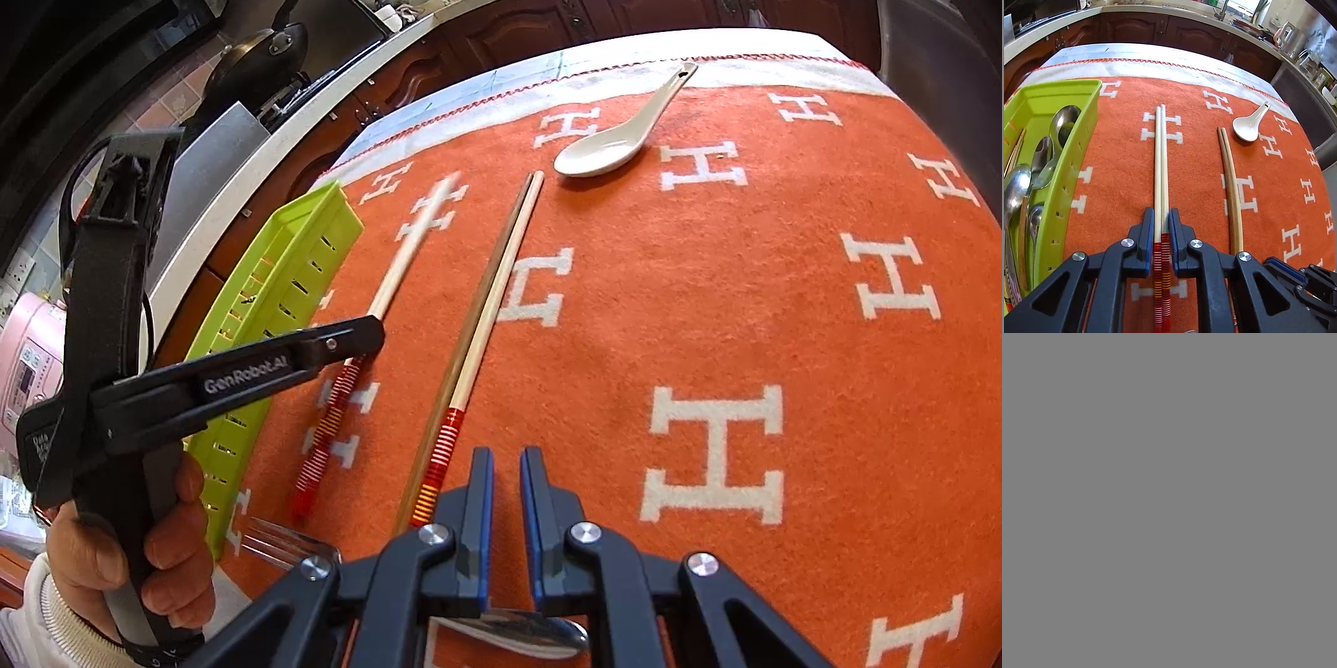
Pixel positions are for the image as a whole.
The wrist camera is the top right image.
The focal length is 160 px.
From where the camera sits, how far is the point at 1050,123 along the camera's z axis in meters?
0.14

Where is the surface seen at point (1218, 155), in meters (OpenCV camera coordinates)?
(0.055, -0.012, 0.174)

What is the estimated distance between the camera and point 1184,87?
229mm

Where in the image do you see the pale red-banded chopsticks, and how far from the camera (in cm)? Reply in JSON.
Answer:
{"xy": [1160, 164], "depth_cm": 14.8}

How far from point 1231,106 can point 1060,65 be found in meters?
0.34

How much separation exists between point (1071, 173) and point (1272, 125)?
32.1 centimetres

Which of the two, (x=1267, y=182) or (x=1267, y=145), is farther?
(x=1267, y=145)

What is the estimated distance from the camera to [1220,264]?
6.2 cm

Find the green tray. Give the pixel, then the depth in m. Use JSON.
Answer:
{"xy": [1077, 158], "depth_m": 0.118}

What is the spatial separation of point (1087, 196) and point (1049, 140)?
0.07m

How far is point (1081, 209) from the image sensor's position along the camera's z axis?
0.370 ft

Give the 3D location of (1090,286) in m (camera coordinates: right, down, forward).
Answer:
(-0.039, 0.061, 0.055)

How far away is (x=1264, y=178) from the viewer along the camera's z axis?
0.583 feet

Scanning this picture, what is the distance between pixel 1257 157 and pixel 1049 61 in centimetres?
46.8

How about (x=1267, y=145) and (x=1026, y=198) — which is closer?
(x=1026, y=198)

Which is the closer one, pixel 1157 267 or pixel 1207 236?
pixel 1157 267

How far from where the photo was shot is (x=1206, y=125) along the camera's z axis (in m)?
0.19

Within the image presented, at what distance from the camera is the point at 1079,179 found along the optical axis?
12.5 centimetres

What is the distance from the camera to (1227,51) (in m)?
0.70
